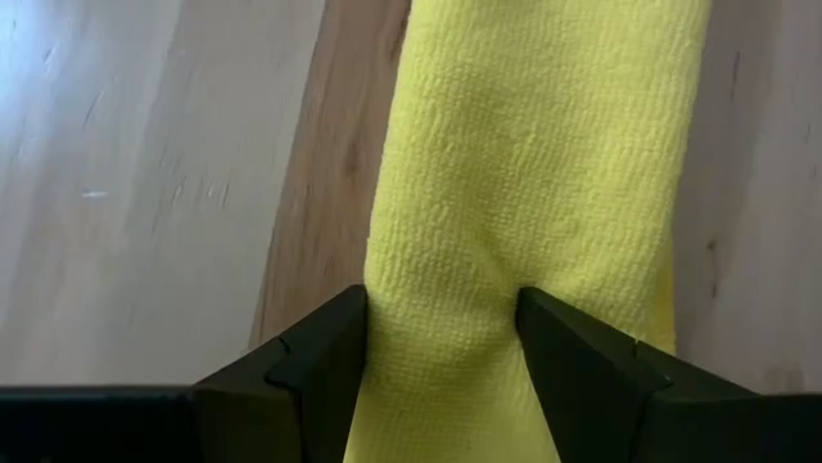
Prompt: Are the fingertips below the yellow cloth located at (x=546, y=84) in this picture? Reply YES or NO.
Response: YES.

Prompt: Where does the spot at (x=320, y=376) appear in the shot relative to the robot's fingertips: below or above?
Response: Below.

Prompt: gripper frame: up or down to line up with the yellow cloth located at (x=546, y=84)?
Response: up

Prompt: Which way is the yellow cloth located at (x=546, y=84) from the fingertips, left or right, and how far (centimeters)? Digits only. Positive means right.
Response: +2

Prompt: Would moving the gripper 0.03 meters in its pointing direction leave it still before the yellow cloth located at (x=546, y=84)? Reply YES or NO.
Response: NO.

